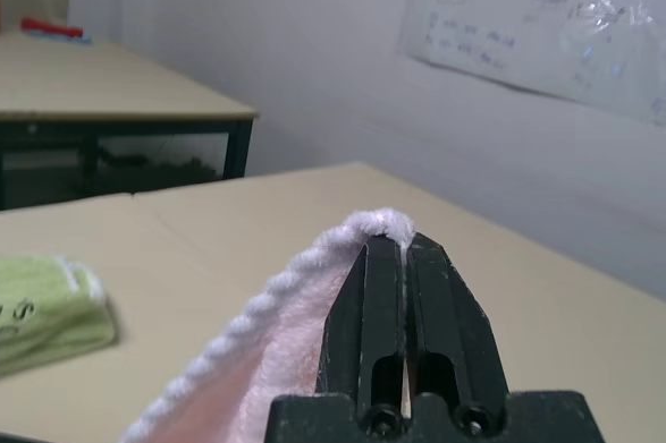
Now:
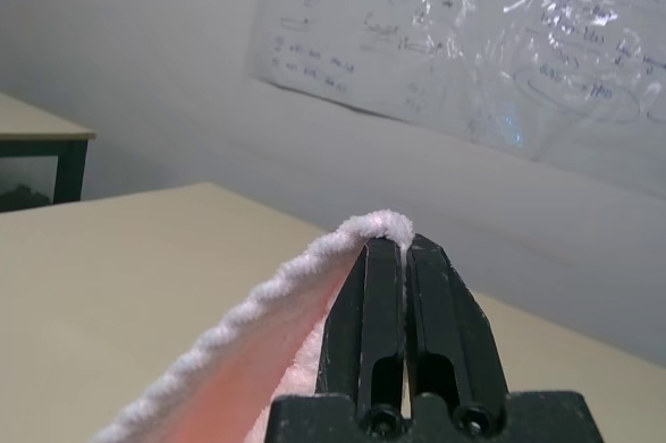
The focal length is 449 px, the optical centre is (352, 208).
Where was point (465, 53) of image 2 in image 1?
[655, 19]
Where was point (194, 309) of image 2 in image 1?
hidden
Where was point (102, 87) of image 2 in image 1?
[262, 70]
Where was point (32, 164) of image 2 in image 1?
[202, 141]
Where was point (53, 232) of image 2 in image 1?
[232, 205]
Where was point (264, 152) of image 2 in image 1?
[412, 132]
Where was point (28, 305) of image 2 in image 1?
[218, 271]
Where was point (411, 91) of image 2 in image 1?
[581, 65]
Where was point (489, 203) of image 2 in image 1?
out of view
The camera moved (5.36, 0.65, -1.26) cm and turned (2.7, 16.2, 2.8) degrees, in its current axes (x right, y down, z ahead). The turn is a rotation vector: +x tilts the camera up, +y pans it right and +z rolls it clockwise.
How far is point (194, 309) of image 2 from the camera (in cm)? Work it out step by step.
Same point in image 1: hidden, so can't triangulate
Depth ≈ 57.0 cm
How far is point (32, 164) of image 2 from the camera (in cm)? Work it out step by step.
Same point in image 1: (202, 141)
Lens distortion: small
Corrected for the turn = (202, 141) rotated by (-2.7, -16.2, -2.8) degrees = (40, 166)
Disparity in x = 40 − 32 = 8 px, too small to triangulate
Depth ≈ 161.0 cm
